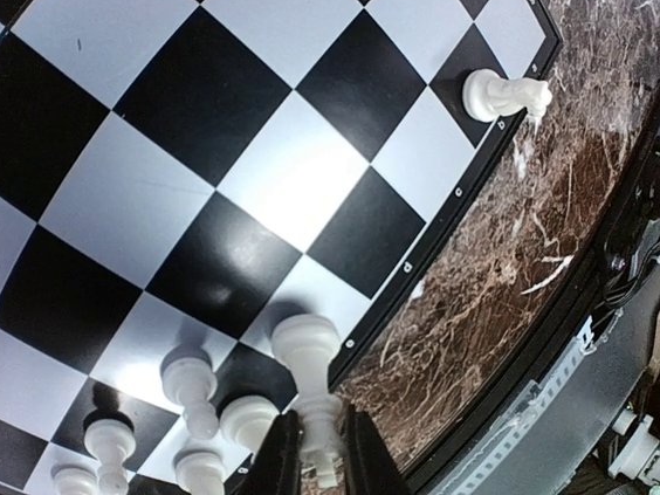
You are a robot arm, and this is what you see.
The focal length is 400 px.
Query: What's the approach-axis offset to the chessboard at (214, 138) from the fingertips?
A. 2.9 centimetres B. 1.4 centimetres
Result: A. 2.9 centimetres
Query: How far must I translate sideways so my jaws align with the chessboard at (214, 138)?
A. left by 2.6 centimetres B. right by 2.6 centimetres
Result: A. left by 2.6 centimetres
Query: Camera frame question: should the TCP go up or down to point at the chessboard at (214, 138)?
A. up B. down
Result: A. up
